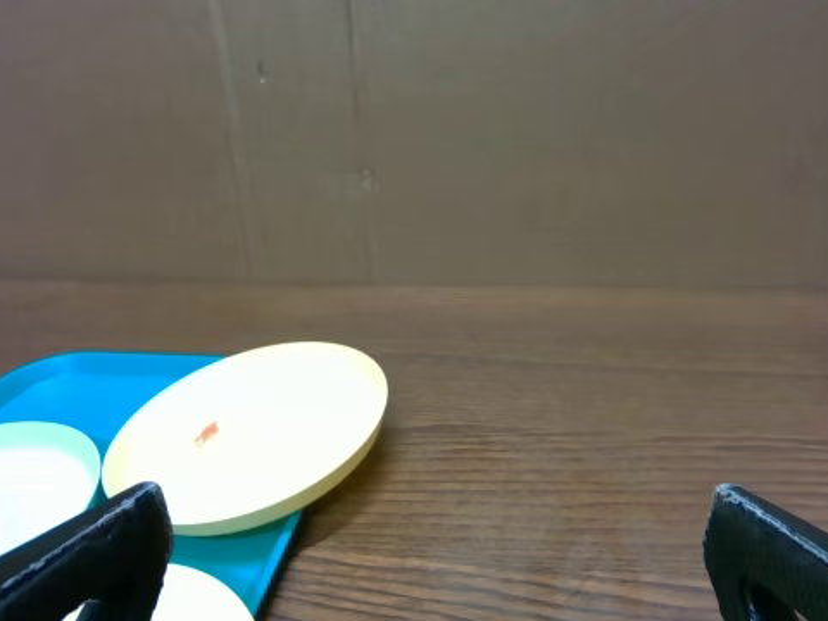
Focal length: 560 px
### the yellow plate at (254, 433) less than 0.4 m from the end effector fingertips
Yes

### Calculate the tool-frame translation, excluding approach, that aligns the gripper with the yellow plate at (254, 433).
Left 0.129 m / down 0.173 m

